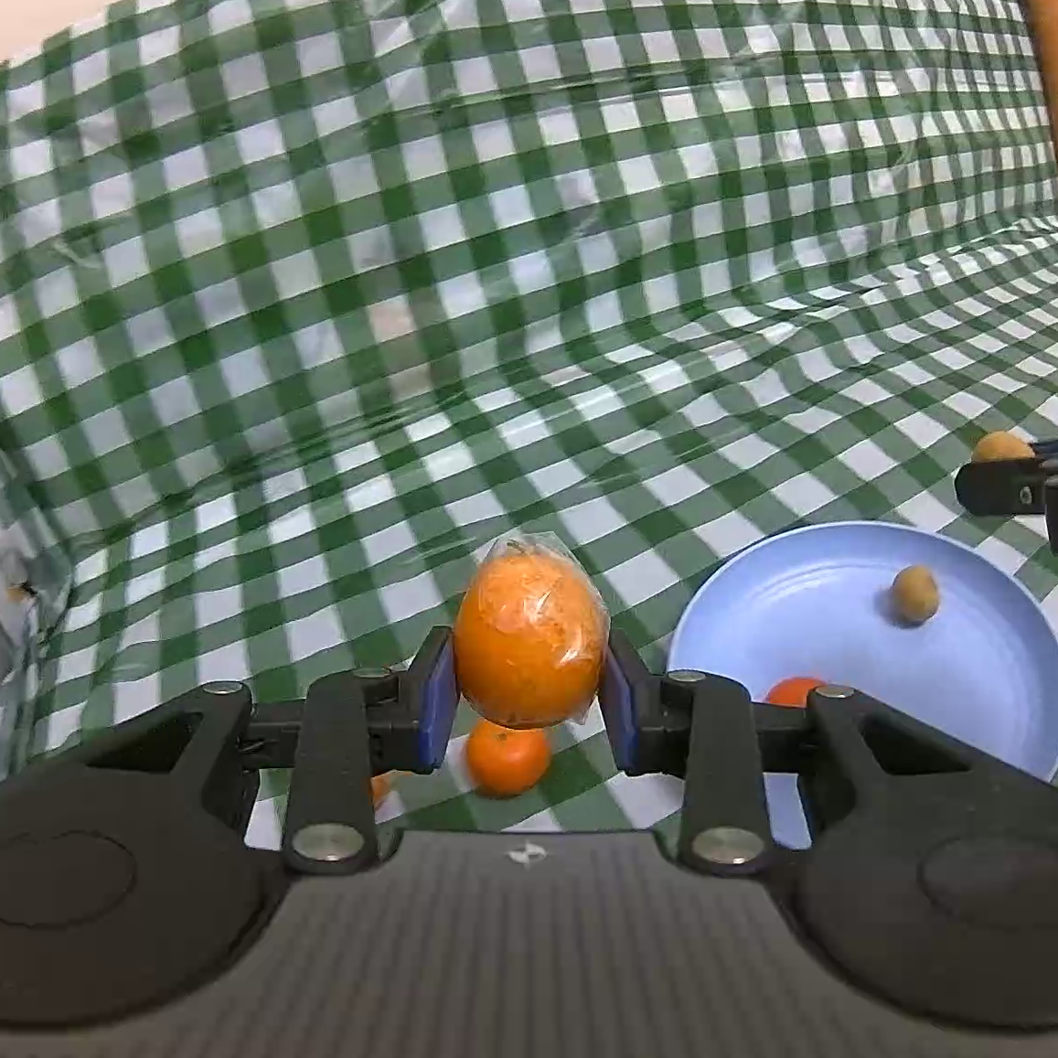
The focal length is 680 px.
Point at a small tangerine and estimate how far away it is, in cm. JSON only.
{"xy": [507, 756], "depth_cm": 27.9}
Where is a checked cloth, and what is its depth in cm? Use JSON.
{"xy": [458, 281], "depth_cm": 53.7}
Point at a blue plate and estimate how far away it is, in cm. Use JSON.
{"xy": [807, 601], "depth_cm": 33.9}
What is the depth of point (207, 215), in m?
0.44
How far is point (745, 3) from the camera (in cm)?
53.9
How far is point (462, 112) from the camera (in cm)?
49.0
